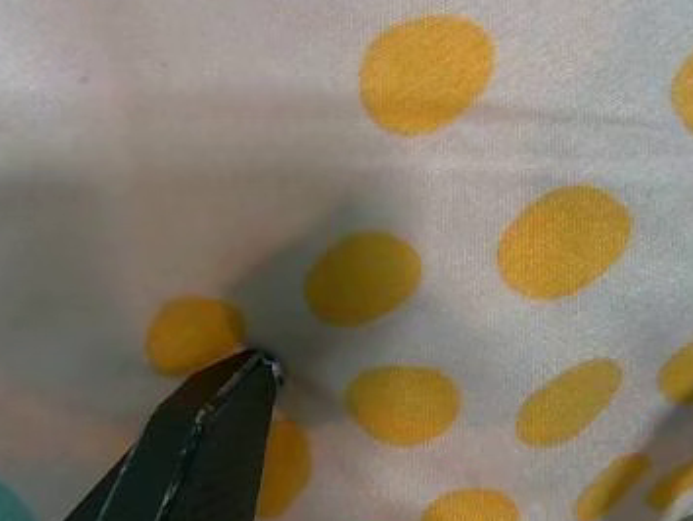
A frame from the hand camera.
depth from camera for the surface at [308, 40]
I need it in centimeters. 8.5 cm
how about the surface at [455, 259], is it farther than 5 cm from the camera yes
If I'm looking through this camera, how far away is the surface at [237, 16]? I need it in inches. 3.3 in
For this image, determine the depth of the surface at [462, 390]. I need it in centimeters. 10.6 cm
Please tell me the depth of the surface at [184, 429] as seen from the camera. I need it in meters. 0.083 m
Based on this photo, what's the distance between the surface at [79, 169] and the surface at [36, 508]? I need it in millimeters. 48 mm
